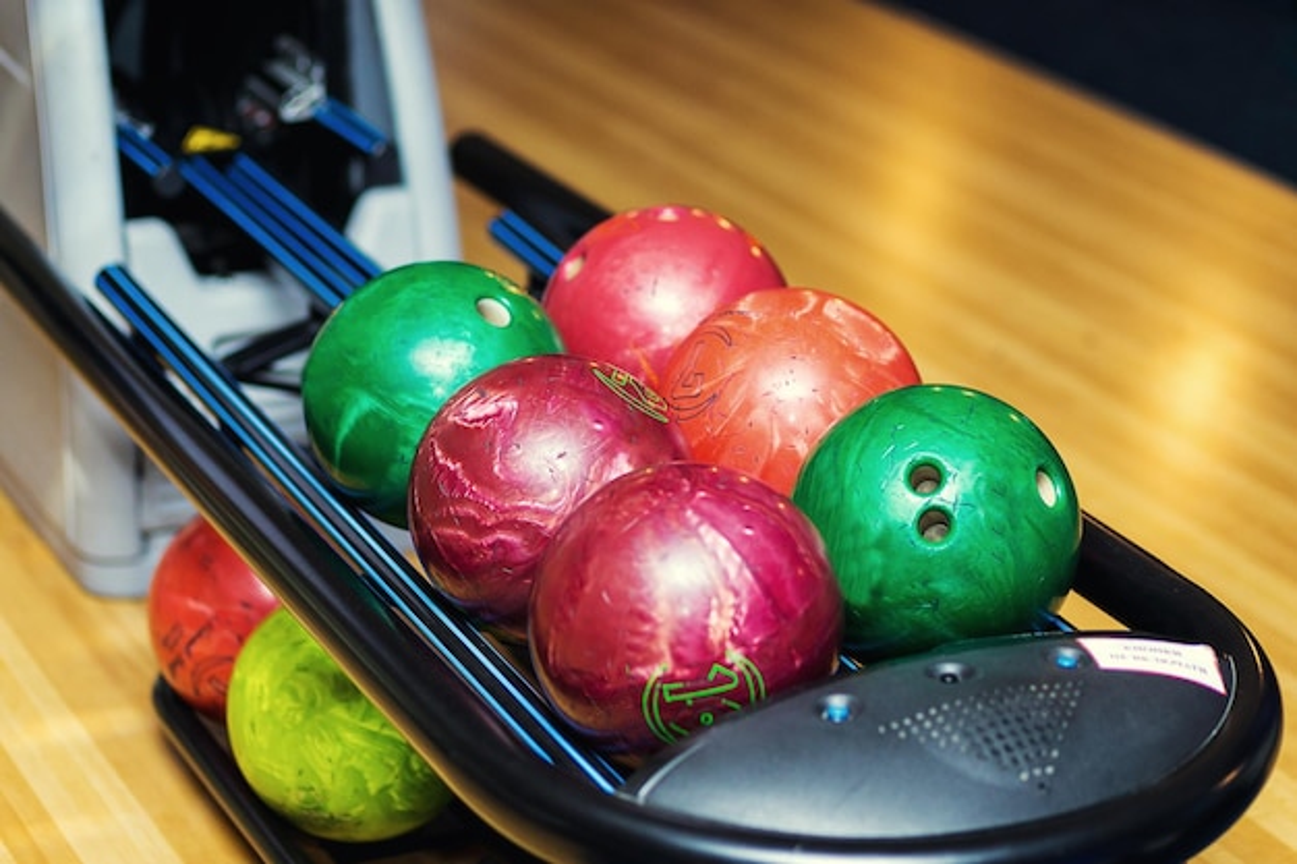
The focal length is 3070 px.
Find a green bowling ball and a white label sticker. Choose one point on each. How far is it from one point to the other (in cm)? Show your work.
Green bowling ball: at (941, 519), depth ≈ 232.4 cm
White label sticker: at (1157, 659), depth ≈ 221.7 cm
Gap in the image plane ≈ 17.6 cm
Depth gap = 232.4 - 221.7 = 10.7 cm
Straight-line distance = √(gap in the image plane² + depth gap²) = √(17.6² + 10.7²) = 20.6 cm
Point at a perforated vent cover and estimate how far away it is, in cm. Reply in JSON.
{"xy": [954, 738], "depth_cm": 212.8}
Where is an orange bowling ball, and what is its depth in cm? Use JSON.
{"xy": [780, 378], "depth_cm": 248.5}
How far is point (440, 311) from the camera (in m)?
2.572
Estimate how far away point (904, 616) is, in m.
2.333
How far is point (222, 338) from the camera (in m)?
3.209
